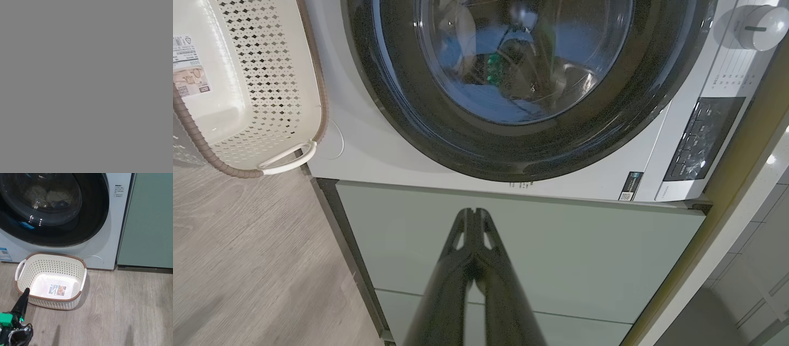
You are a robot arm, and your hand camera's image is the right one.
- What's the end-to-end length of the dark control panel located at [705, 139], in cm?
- Around 14.4 cm, longest side.
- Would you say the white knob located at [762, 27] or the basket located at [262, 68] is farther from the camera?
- It would be the basket.
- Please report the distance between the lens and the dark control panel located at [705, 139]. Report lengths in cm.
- Maybe 41.7 cm.
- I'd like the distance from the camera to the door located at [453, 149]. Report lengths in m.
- Roughly 0.463 m.
